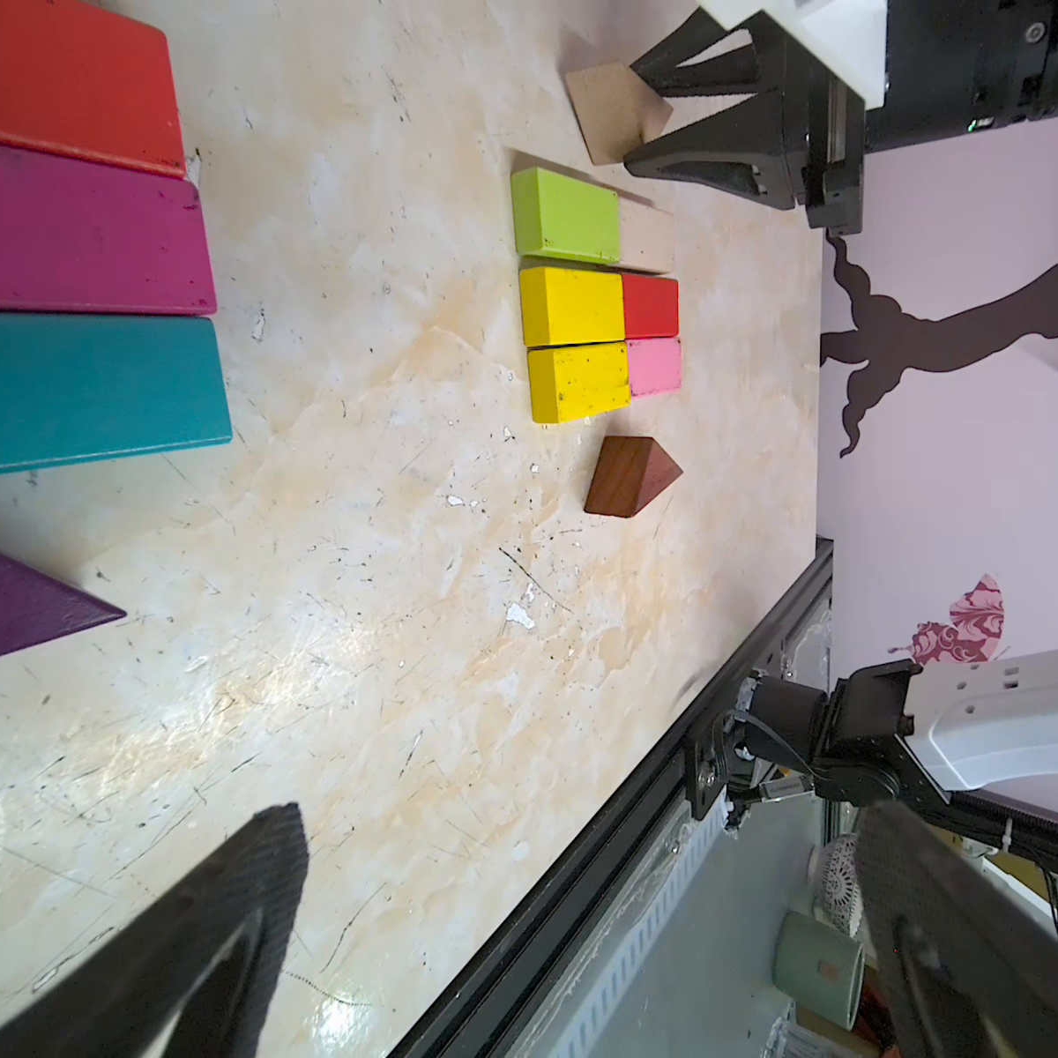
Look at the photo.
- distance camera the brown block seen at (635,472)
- 297 mm.
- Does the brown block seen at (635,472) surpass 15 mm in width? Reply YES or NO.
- YES.
